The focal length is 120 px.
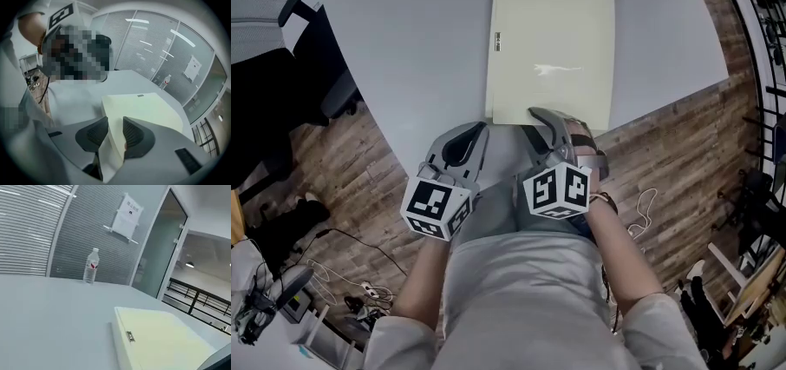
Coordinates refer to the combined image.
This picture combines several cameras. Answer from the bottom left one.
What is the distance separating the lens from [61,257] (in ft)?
4.17

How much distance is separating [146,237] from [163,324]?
1.69 meters

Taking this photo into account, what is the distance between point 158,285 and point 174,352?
2428mm

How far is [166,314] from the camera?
0.41 m

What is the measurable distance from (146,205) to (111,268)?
3.120 feet

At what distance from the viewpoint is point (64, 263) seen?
1.31 metres

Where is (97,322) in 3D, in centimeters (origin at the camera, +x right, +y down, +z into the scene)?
(-5.9, 13.3, 37.8)

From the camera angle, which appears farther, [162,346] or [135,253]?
[135,253]

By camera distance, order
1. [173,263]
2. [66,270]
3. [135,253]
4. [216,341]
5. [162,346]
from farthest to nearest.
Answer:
[173,263], [135,253], [66,270], [216,341], [162,346]

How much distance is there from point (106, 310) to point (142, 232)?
4.968 ft

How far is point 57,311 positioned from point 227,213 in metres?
2.98

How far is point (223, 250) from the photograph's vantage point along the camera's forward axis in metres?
3.25

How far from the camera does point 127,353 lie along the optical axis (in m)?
0.18

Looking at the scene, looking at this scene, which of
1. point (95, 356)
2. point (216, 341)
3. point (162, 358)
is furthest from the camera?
point (216, 341)

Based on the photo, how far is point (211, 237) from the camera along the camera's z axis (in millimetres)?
2047

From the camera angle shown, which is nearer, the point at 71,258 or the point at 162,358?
the point at 162,358

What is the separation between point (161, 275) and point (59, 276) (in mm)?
1845

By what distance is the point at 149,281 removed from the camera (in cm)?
235.7

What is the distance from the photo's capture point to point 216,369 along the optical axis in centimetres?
9.6

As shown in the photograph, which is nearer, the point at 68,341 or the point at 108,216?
the point at 68,341

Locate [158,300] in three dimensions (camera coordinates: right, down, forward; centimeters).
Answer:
(32.0, 17.3, 90.7)

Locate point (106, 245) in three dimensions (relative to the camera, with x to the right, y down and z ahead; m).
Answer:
(-0.105, -0.365, 1.525)

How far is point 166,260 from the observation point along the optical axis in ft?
7.94
